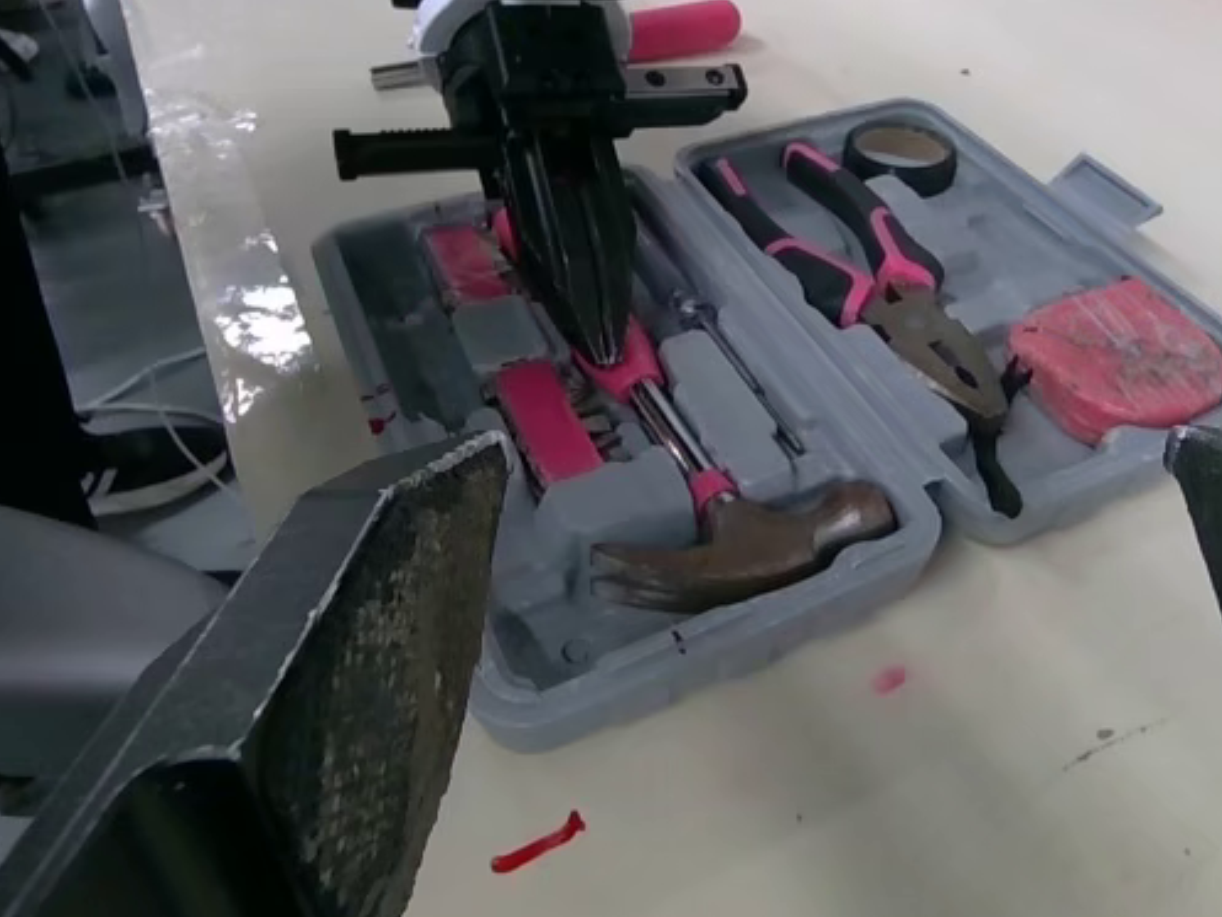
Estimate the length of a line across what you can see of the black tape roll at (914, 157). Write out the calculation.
Actual size ≈ 4.4 cm
Opposite edges: (846, 137), (954, 170)
Size in pixels = √((954 − 846)² + (170 − 137)²) = 113 px
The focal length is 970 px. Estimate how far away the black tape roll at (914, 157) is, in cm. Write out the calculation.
Depth = focal length × actual size ÷ size in pixels = 970 × 4.4 ÷ 113 = 37.8 cm
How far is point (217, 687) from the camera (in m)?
0.057
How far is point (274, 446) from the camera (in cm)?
27.4
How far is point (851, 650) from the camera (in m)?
0.235
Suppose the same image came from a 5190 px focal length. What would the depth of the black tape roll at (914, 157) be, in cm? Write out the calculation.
Depth = focal length × actual size ÷ size in pixels = 5190 × 4.4 ÷ 113 = 202.1 cm
